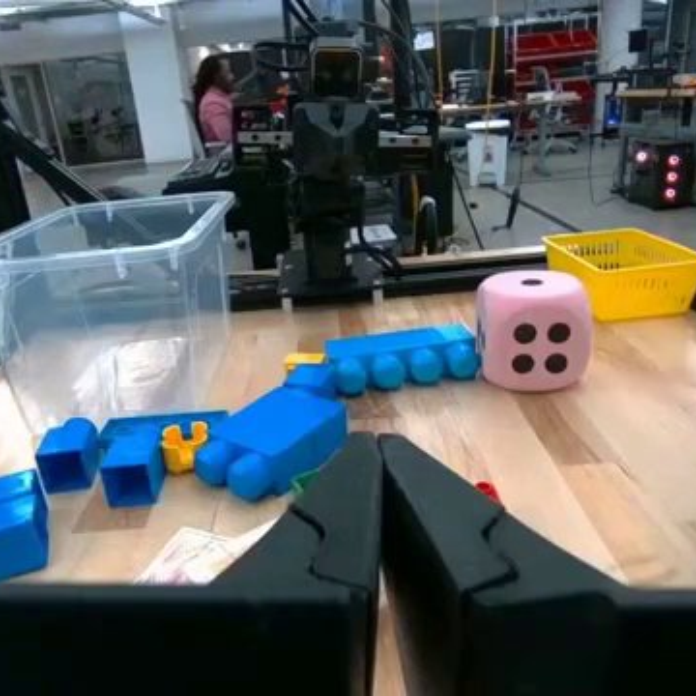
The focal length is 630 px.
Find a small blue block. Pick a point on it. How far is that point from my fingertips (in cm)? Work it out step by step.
Where the fingertips would meet: pixel (380, 457), depth ≈ 10.9 cm
Small blue block: pixel (312, 377), depth ≈ 49.1 cm
Ahead = object depth - fingertip depth = 49.1 - 10.9 = 38.2 cm
Right of the fingertips ≈ -1.6 cm
Down from the fingertips ≈ 0.3 cm
Distance = √(ahead² + right² + down²) = √(38.2² + (-1.6)² + 0.3²) = 38.2 cm
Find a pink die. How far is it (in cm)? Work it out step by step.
Location: (536, 321)
Opposite edges: (535, 271), (535, 389)
Size in the image = 389 - 271 = 118 px
Real size ≈ 9.4 cm
Depth = focal length × real size / size in the image = 630 × 9.4 / 118 = 50.2 cm
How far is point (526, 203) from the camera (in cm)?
459.0
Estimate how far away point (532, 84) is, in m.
4.850
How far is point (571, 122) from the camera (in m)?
5.121
